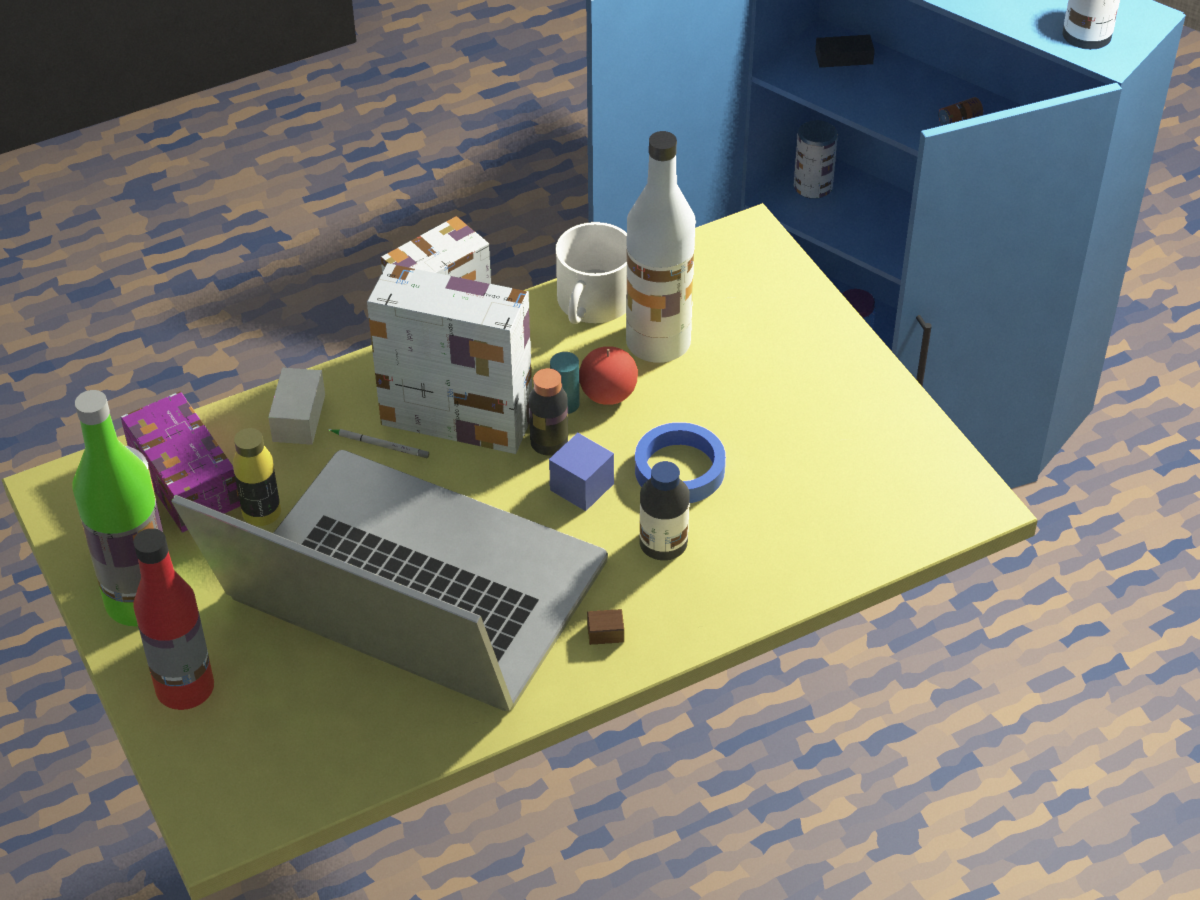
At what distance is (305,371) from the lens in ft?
8.176

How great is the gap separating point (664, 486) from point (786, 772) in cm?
110.6

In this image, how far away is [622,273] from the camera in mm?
2560

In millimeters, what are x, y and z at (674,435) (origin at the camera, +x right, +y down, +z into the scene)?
(83, -16, 2458)

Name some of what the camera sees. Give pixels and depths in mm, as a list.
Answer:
- mug [592,272]: 2654 mm
- cube [581,471]: 2376 mm

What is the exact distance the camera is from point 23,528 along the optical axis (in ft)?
7.879

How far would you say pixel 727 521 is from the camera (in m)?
2.394

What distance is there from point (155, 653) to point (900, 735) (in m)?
1.478

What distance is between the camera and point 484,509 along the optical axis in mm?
2391

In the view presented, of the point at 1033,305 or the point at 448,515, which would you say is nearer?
the point at 448,515

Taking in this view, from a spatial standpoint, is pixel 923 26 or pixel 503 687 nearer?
pixel 503 687

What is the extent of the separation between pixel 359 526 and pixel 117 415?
151.4cm

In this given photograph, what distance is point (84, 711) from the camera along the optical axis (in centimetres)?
335.6

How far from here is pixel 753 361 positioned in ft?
8.392

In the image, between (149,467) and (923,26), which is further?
(923,26)

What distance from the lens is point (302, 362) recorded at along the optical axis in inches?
151.84

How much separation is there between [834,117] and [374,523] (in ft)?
4.496

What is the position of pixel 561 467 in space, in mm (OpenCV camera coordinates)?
(-42, 19, 2382)
